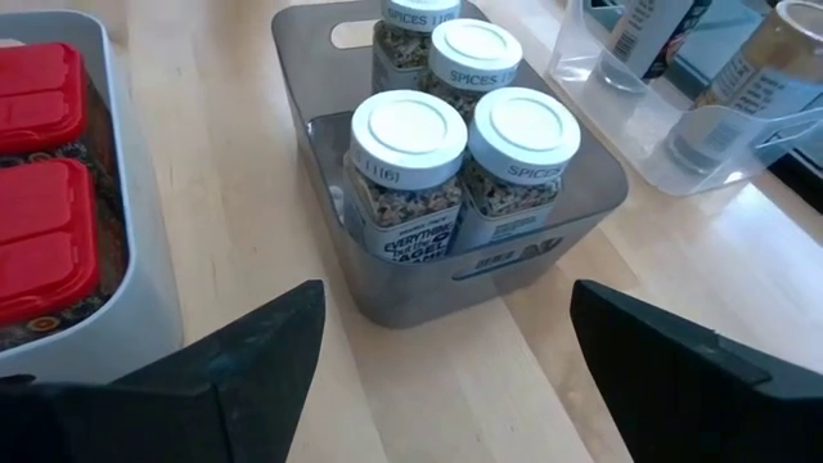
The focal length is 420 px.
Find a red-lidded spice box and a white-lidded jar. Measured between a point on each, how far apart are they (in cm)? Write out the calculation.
Red-lidded spice box: at (55, 117), depth: about 18.0 cm
White-lidded jar: at (404, 156), depth: about 15.6 cm
Difference in the image plane: about 15.4 cm
Depth difference = 18.0 - 15.6 = 2.4 cm
Distance = sqrt(difference in the image plane^2 + depth difference^2) = sqrt(15.4^2 + 2.4^2) = 15.6 cm
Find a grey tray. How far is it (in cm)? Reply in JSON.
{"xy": [406, 293], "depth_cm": 19.2}
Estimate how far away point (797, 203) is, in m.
0.339
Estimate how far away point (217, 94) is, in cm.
33.8
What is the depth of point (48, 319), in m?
0.144
